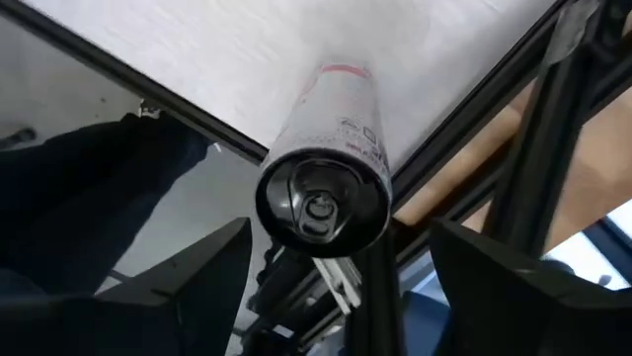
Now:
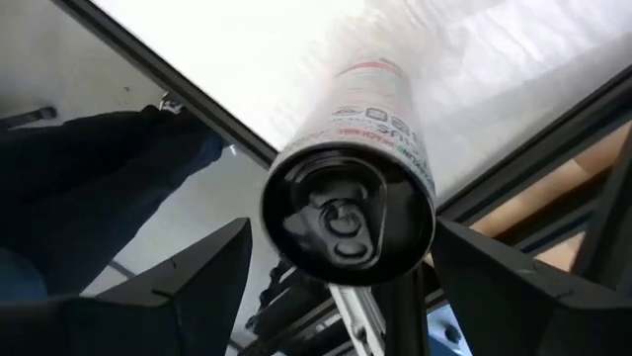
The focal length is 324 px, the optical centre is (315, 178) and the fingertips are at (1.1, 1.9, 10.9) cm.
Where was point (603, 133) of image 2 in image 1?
[509, 97]
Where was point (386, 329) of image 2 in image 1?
[359, 282]
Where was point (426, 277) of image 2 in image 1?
[396, 239]
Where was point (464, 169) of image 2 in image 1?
[409, 141]
